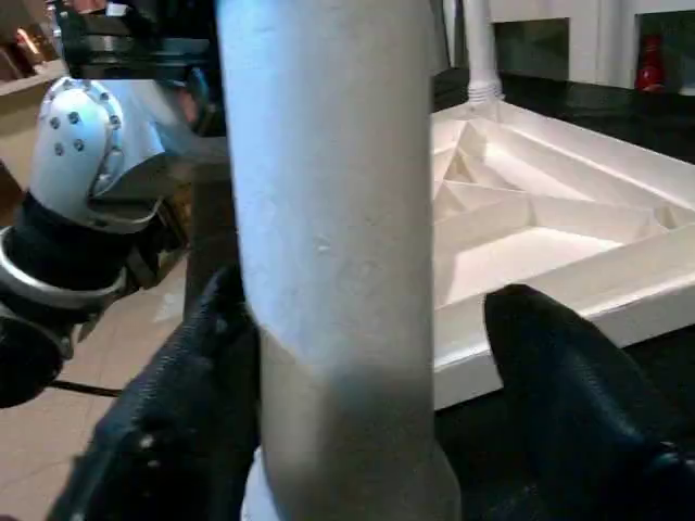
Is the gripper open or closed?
The gripper is open, with its two dark fingers spread apart.
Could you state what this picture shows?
The picture shows a robot gripper's view of a pale upright post, with a white ribbed panel on a dark surface to the right and a silver and black robotic arm to the left.
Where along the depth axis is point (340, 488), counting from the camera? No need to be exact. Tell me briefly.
It's roughly 8 centimetres from the lens.
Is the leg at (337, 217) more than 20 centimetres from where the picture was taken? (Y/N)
N.
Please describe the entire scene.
A pale cylindrical post stands upright in the foreground, in front of the camera and between two dark gripper fingers. To the right, a white ribbed panel with another white post at its far corner lies on a dark surface. On the left, part of a silver and black robotic arm is visible above a light tiled floor.
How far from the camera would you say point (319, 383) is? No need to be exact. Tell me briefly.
I'd estimate 8 centimetres.
